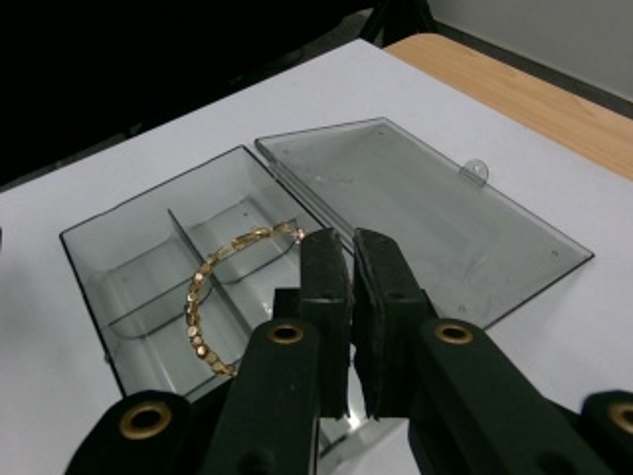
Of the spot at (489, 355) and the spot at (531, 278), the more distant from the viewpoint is the spot at (531, 278).
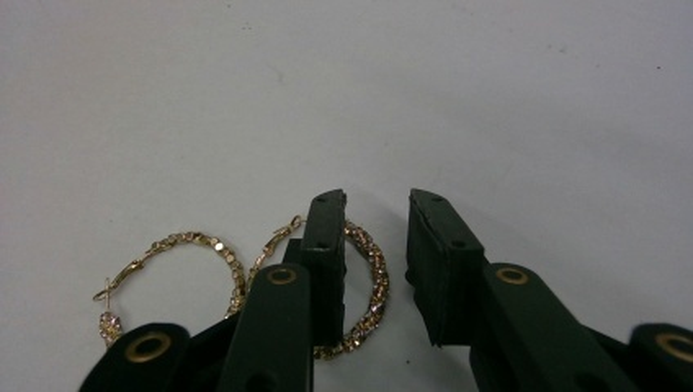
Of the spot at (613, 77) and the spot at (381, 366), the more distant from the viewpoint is the spot at (613, 77).
